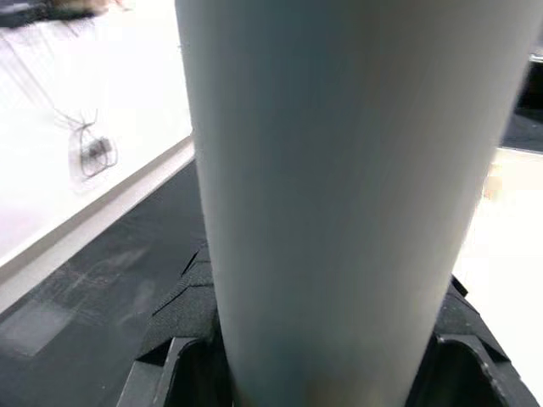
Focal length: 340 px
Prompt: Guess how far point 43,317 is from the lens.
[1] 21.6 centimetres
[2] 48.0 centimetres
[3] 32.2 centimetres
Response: 3

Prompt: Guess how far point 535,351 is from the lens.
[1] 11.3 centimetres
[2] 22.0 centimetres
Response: 2

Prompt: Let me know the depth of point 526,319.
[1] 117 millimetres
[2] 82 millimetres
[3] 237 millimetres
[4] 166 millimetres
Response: 3

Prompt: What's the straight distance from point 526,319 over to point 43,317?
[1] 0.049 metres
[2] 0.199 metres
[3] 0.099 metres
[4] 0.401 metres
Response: 4

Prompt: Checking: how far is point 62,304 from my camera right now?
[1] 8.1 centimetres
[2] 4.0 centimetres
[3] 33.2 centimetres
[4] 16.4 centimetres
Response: 3

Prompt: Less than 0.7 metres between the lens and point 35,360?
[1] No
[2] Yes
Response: 2

